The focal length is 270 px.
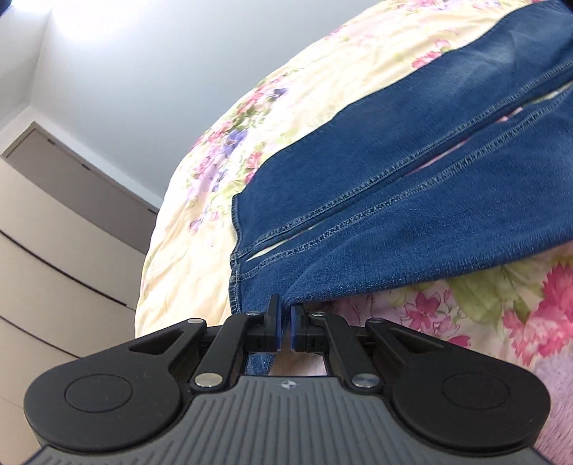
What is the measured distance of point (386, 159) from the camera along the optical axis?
0.928 ft

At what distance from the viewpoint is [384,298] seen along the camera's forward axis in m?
0.206

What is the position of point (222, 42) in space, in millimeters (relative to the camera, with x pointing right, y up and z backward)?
(-479, 1432, -1515)

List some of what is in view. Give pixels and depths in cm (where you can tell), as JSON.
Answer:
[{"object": "jeans", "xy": [411, 200]}, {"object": "flowery bed", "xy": [201, 214], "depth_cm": 55.0}]

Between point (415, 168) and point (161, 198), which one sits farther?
point (161, 198)

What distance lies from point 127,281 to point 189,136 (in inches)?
54.68

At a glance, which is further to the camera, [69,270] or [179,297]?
[69,270]

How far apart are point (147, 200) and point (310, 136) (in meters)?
2.697

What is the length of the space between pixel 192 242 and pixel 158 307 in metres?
0.142

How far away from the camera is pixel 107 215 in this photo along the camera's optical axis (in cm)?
209.9

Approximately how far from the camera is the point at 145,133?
2092 mm

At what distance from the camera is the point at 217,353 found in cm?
7.4

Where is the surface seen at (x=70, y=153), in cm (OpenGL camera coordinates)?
(-217.3, 85.1, -189.6)

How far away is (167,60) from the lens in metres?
1.578

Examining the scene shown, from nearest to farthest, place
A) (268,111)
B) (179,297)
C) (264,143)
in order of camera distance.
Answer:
(179,297)
(264,143)
(268,111)

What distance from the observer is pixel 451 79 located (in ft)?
0.877

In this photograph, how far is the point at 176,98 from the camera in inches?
73.21

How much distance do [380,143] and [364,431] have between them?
0.316m
